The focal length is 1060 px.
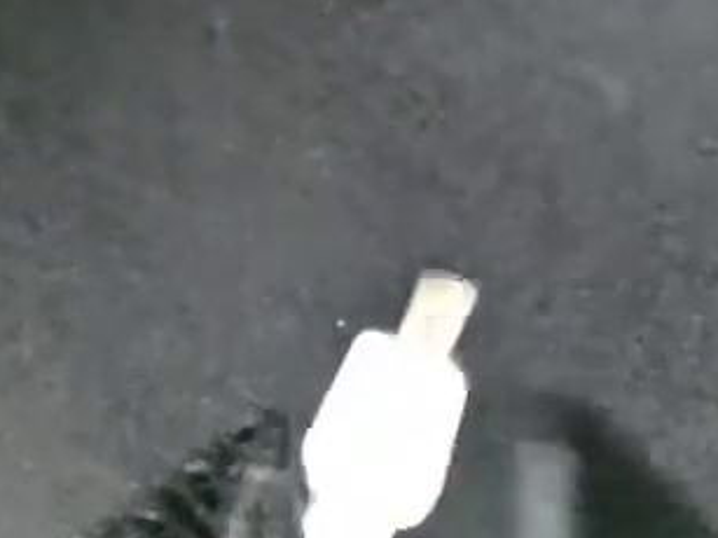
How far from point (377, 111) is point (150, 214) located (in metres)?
0.030

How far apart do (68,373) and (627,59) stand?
0.263 feet

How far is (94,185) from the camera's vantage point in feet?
0.402

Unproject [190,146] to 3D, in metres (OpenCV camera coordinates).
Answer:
(-0.019, -0.013, 0.117)

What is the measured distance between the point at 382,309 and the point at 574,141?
0.099 ft

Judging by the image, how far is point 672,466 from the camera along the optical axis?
12.6cm

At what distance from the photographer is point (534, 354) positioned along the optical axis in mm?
122

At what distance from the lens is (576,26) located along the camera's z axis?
10.2 centimetres

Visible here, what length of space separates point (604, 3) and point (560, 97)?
0.010m

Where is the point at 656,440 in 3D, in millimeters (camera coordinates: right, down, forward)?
(35, 20, 125)

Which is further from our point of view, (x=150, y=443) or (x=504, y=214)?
(x=150, y=443)

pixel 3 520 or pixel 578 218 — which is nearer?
pixel 578 218

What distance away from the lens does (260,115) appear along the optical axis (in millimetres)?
114

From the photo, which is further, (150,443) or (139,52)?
(150,443)

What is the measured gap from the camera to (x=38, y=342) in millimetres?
137

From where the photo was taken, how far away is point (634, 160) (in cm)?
10.7

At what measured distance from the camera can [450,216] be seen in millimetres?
115

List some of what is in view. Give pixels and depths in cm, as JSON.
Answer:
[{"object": "white plug", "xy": [377, 433], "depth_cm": 12.0}]
